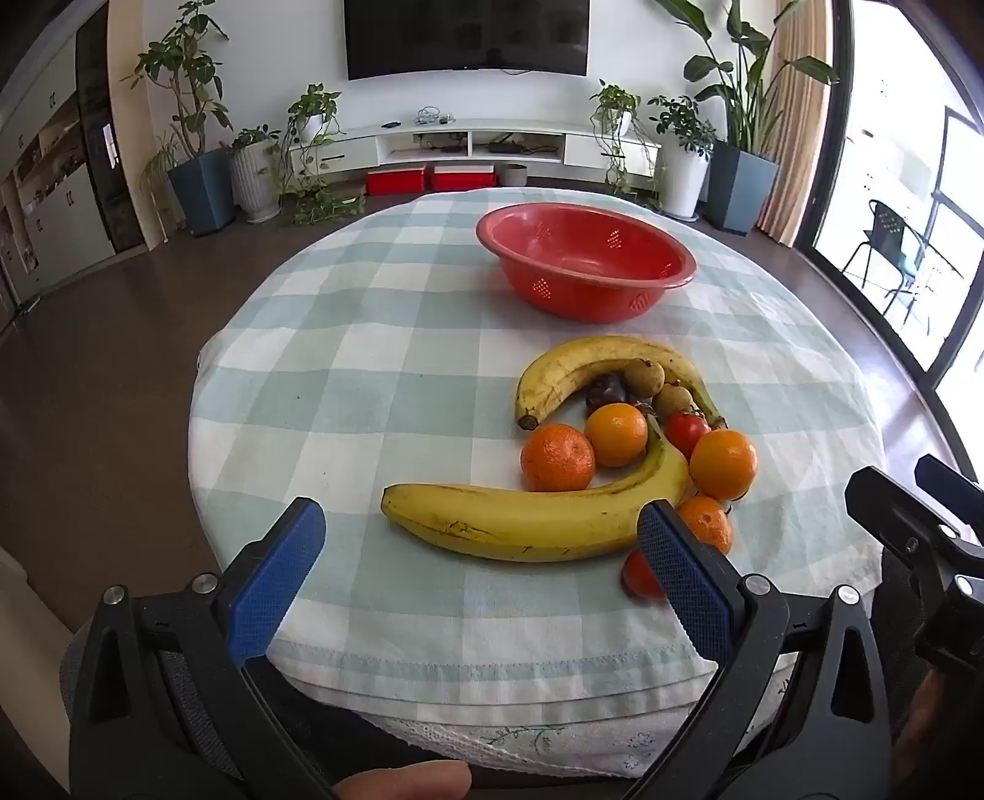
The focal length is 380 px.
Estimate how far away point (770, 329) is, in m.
0.312
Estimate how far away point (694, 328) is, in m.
0.303
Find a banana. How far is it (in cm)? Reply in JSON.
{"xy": [490, 523], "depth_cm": 15.5}
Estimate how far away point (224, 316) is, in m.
1.208
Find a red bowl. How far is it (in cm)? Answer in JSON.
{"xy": [579, 262], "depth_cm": 37.4}
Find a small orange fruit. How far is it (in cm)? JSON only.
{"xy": [558, 456], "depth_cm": 17.9}
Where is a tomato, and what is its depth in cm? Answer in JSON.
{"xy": [640, 581], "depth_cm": 14.3}
